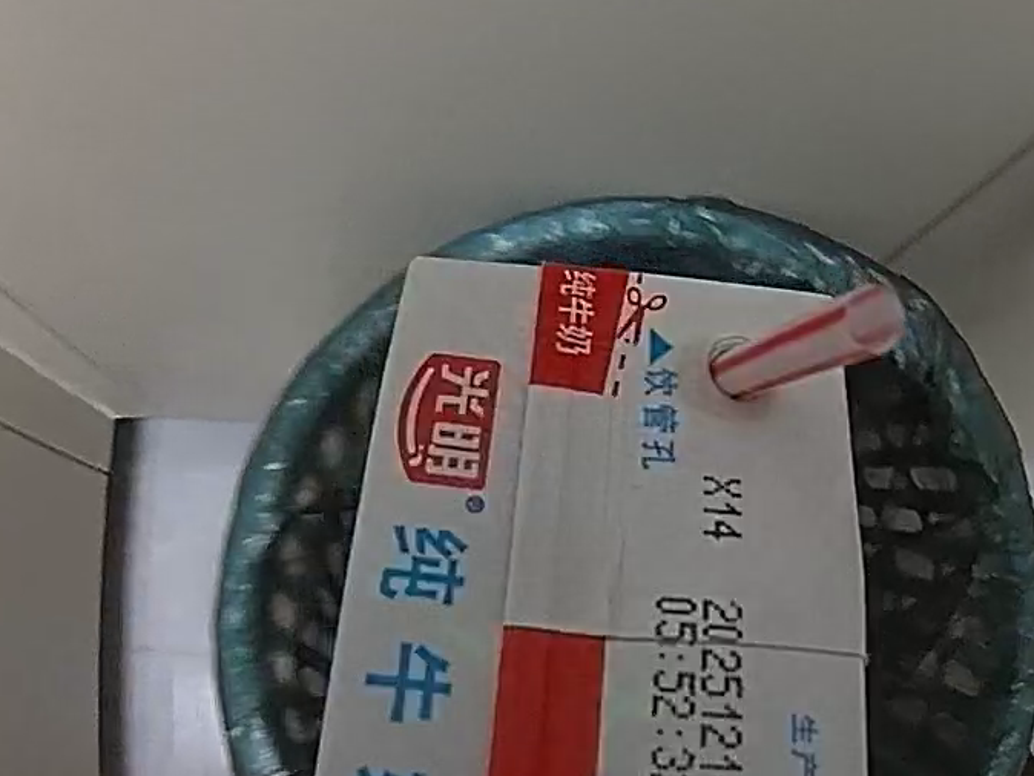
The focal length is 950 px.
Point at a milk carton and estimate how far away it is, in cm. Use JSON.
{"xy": [589, 698], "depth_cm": 6.5}
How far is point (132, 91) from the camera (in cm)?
22.2
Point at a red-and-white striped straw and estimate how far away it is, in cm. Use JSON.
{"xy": [807, 345], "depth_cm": 6.8}
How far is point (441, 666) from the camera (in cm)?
6.5
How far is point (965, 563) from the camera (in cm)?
32.0
